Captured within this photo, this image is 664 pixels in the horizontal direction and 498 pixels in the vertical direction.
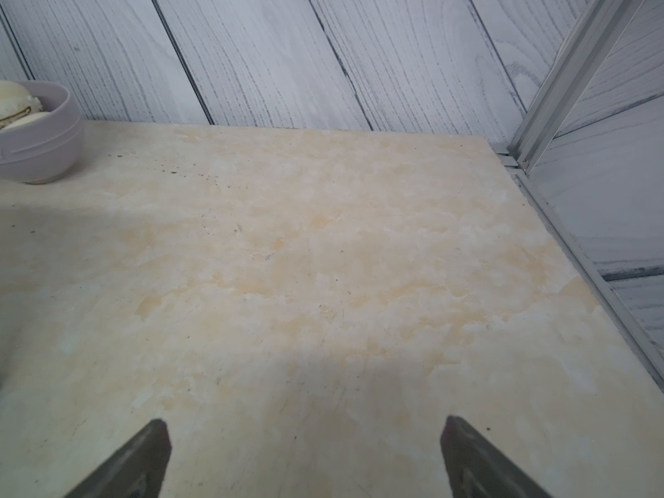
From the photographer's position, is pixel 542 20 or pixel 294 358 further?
pixel 542 20

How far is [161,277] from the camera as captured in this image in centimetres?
20.6

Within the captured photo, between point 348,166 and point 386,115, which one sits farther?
point 386,115

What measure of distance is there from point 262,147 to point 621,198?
0.383 metres

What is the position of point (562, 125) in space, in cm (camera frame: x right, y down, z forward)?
(28.2, -14.2, 37.5)

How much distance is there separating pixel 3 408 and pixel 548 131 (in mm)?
569

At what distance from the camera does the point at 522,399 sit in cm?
18.0

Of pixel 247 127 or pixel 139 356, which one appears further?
pixel 247 127

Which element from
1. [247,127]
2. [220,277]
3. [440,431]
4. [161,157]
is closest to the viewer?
[440,431]

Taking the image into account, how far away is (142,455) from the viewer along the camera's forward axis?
0.071m

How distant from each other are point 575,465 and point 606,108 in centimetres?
33.9

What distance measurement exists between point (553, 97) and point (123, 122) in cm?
55.7

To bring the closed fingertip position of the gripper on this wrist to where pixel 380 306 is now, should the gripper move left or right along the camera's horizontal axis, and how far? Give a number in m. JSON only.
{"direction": "right", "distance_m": 0.043}

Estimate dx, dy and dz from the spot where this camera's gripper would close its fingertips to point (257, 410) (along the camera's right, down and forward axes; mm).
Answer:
(-36, 34, 63)

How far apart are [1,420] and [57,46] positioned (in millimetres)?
393

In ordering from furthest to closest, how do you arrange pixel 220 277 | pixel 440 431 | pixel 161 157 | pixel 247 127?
1. pixel 247 127
2. pixel 161 157
3. pixel 220 277
4. pixel 440 431

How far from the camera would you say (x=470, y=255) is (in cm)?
25.4

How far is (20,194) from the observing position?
24.9cm

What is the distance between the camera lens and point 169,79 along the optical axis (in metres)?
0.345

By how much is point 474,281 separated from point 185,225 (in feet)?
0.823

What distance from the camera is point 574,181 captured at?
36.0cm

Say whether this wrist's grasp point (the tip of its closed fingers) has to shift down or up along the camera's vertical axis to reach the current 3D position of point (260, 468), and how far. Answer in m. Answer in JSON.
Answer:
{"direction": "down", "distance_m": 0.053}

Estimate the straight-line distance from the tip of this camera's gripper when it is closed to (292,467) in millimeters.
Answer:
73

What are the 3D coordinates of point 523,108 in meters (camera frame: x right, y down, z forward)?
(0.242, -0.167, 0.384)

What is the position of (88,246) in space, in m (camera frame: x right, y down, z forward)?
(-0.206, -0.002, 0.218)

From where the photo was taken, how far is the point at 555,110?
37.2 centimetres

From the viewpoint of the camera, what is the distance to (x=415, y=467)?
0.488 feet
